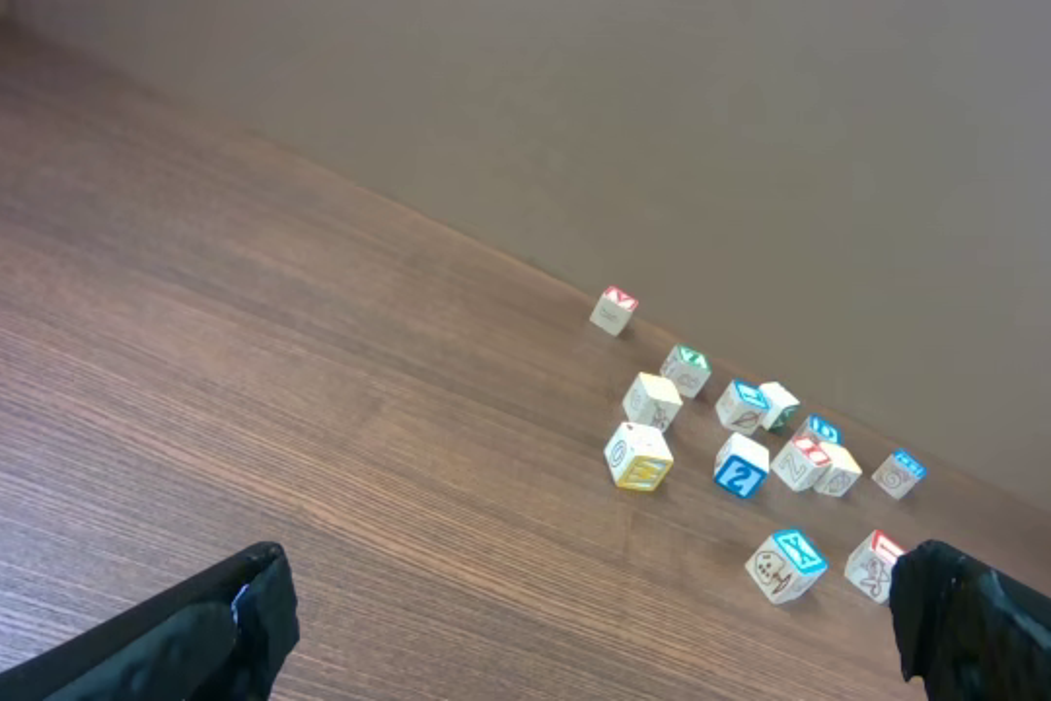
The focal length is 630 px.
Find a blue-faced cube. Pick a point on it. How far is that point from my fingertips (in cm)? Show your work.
Where the fingertips would meet: at (597, 575), depth ~ 9.5 cm
Blue-faced cube: at (785, 565), depth ~ 37.4 cm
Ahead = object depth - fingertip depth = 37.4 - 9.5 = 27.9 cm
Right of the fingertips ~ 10.8 cm
Down from the fingertips ~ 9.3 cm
Straight-line distance = sqrt(ahead**2 + right**2 + down**2) = sqrt(27.9**2 + 10.8**2 + 9.3**2) = 31.3 cm
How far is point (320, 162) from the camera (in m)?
0.598
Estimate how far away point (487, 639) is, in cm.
27.4
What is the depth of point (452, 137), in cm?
57.8
